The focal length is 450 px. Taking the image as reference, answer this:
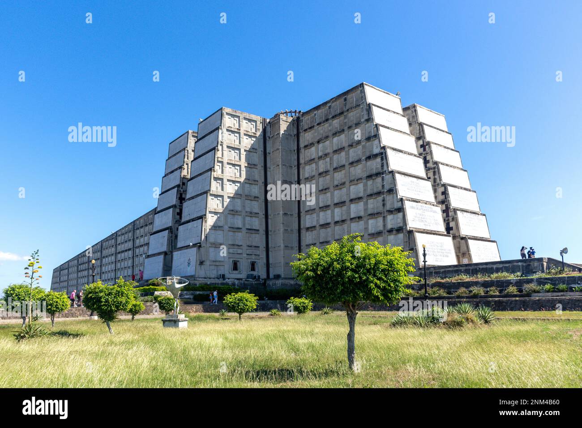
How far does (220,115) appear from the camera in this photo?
6700 cm

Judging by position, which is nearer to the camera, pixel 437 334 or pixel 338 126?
pixel 437 334

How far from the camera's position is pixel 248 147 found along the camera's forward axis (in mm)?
69125

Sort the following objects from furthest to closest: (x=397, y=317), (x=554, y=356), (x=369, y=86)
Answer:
(x=369, y=86), (x=397, y=317), (x=554, y=356)

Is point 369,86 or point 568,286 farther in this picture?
point 369,86

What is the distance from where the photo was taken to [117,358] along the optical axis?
14727mm

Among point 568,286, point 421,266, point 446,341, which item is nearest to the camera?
point 446,341

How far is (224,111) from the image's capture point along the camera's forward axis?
67.2 m

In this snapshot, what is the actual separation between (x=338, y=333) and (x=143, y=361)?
11113 mm

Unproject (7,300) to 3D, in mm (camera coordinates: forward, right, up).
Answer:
(30234, -18903, -5753)

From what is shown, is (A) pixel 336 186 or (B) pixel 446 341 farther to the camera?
(A) pixel 336 186

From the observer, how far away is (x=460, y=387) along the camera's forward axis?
9992mm

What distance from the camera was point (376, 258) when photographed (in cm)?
1321

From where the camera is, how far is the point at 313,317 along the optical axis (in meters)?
35.3

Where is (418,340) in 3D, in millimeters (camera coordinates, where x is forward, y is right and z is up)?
(17875, 5027, -5009)

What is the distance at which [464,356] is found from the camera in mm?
13492

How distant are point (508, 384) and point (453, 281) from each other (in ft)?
108

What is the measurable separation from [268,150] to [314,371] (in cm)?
6032

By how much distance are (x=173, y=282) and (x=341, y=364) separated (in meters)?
18.6

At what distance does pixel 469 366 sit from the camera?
11.9 metres

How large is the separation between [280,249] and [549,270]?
1428 inches

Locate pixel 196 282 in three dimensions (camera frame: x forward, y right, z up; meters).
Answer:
(56.28, -11.77, -8.48)

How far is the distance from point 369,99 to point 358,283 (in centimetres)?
5129
